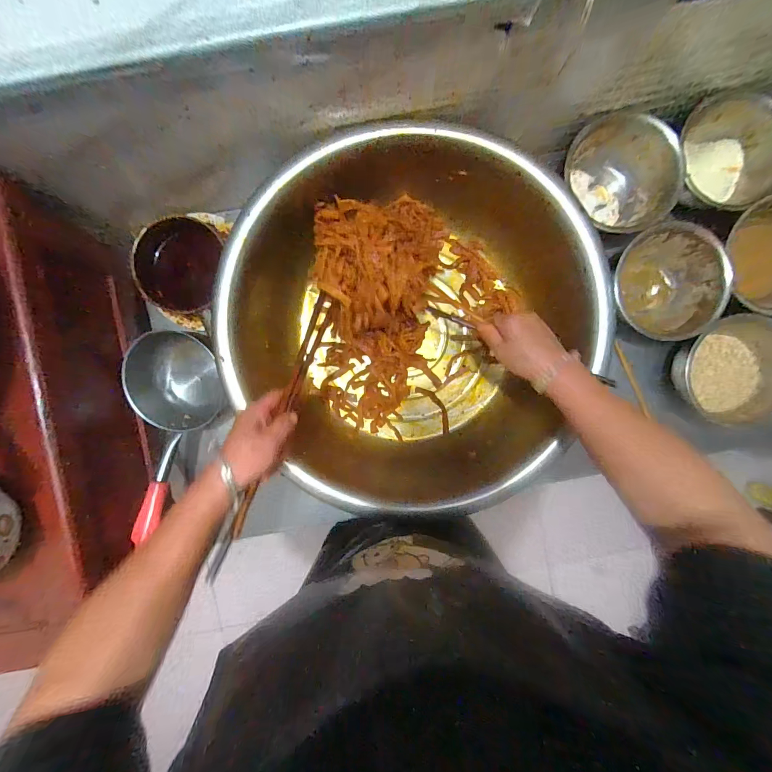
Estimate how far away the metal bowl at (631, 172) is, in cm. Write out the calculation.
Endpoints: (623, 111), (623, 234)
Real size ≈ 20.5 cm
Size in the image = 234 - 111 = 123 px
Focal length ≈ 360 px
Depth = focal length * real size / size in the image = 360 * 20.5 / 123 = 60.0 cm
